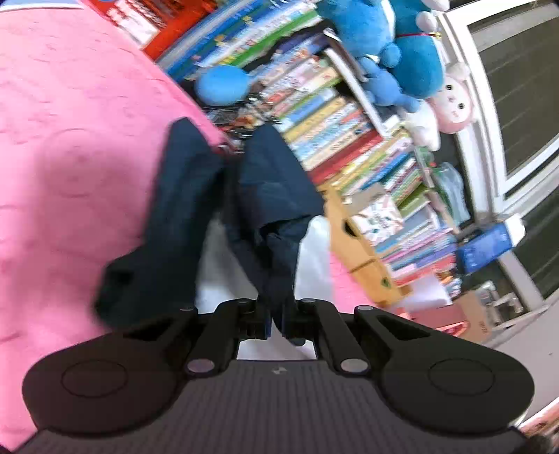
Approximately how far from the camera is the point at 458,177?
0.569 meters

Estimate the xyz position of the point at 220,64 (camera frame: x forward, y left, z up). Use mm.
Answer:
(321, 83, 235)

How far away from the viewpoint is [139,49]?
26.7 centimetres

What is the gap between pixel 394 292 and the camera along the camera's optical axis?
0.676m

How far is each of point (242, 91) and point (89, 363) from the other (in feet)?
1.195

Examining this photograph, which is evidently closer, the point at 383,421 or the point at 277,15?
the point at 383,421

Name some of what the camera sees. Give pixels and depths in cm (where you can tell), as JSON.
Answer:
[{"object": "navy-and-white garment", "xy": [273, 195]}, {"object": "pink bedspread", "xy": [70, 174], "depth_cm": 13.0}]

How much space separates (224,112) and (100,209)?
0.950 ft

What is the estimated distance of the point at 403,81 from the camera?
0.390m

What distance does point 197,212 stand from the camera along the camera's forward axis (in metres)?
0.203

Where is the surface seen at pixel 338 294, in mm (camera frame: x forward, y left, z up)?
(465, -112, -128)

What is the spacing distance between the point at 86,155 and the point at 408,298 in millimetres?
808

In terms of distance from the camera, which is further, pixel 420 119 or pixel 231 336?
pixel 420 119

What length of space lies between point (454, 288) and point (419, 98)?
58.1 centimetres

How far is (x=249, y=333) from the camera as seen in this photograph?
0.313ft

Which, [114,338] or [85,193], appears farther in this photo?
[85,193]

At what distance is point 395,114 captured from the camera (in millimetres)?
458

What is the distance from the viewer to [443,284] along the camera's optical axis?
662 millimetres
